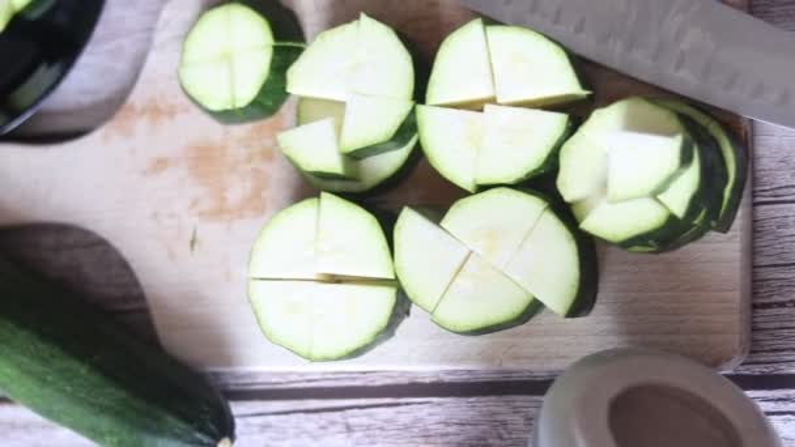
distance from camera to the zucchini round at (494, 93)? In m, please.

Somewhere near 0.476 m.

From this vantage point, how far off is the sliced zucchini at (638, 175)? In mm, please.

457 mm.

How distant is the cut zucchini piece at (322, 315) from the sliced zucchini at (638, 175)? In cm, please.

The distance is about 12.4 cm.

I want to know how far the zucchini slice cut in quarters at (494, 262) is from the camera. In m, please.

Approximately 0.474 m.

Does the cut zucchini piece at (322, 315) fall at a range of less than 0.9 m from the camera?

Yes

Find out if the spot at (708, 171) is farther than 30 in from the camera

No

